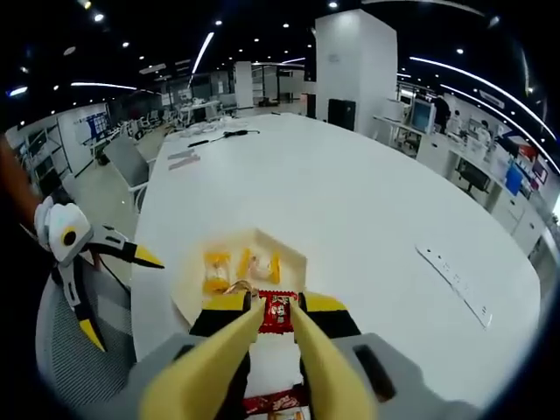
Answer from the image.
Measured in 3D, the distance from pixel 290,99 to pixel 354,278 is 671 cm.
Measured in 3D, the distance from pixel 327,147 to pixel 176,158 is 71 cm.
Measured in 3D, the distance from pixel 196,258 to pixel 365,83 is 293 cm.
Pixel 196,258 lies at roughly 29 cm from the camera.
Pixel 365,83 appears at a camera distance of 196 cm.
